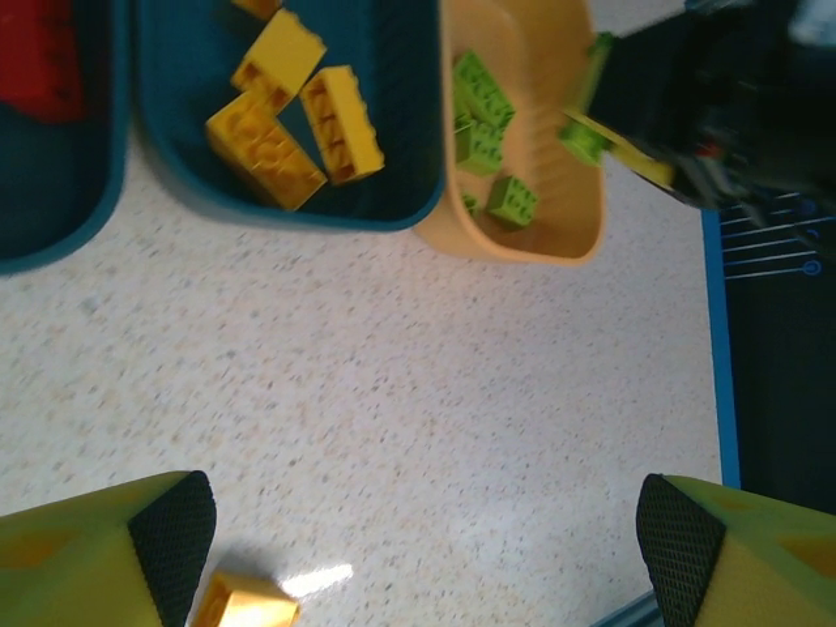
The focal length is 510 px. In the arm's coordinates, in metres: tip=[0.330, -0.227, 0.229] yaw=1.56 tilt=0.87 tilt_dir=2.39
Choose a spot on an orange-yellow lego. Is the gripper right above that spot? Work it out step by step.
Orange-yellow lego: at (248, 137)
Going straight down, the gripper lands at: (170, 419)
Error right in the image ~ 0.026 m
Error up in the image ~ 0.152 m
Image right, in the arm's axes = (cos(yaw), sin(yaw)) = (cos(1.56), sin(1.56)) = (0.011, 1.000)
Image up, in the arm's axes = (-sin(yaw), cos(yaw)) = (-1.000, 0.011)
Move = error right * image right + error up * image up = 0.026 * (0.011, 1.000) + 0.152 * (-1.000, 0.011) = (-0.152, 0.028) m
Target = tip + move = (0.330, -0.227) + (-0.152, 0.028) = (0.178, -0.199) m
Distance to move = sqrt((-0.152)**2 + 0.028**2) = 0.155 m
Lined up (within 0.02 m)? 0.155 >= 0.02, so no
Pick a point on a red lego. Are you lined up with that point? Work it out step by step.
Red lego: at (39, 58)
Going straight down, the gripper lands at: (170, 419)
Error right in the image ~ -0.068 m
Error up in the image ~ 0.155 m
Image right, in the arm's axes = (cos(yaw), sin(yaw)) = (cos(1.56), sin(1.56)) = (0.011, 1.000)
Image up, in the arm's axes = (-sin(yaw), cos(yaw)) = (-1.000, 0.011)
Move = error right * image right + error up * image up = -0.068 * (0.011, 1.000) + 0.155 * (-1.000, 0.011) = (-0.156, -0.066) m
Target = tip + move = (0.330, -0.227) + (-0.156, -0.066) = (0.174, -0.293) m
Distance to move = sqrt((-0.156)**2 + (-0.066)**2) = 0.169 m
Lined up (within 0.02 m)? 0.169 >= 0.02, so no
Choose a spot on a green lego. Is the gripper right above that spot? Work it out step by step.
Green lego: at (512, 203)
Going straight down, the gripper lands at: (170, 419)
Error right in the image ~ 0.226 m
Error up in the image ~ 0.155 m
Image right, in the arm's axes = (cos(yaw), sin(yaw)) = (cos(1.56), sin(1.56)) = (0.011, 1.000)
Image up, in the arm's axes = (-sin(yaw), cos(yaw)) = (-1.000, 0.011)
Move = error right * image right + error up * image up = 0.226 * (0.011, 1.000) + 0.155 * (-1.000, 0.011) = (-0.153, 0.228) m
Target = tip + move = (0.330, -0.227) + (-0.153, 0.228) = (0.177, 0.001) m
Distance to move = sqrt((-0.153)**2 + 0.228**2) = 0.275 m
Lined up (within 0.02 m)? 0.275 >= 0.02, so no
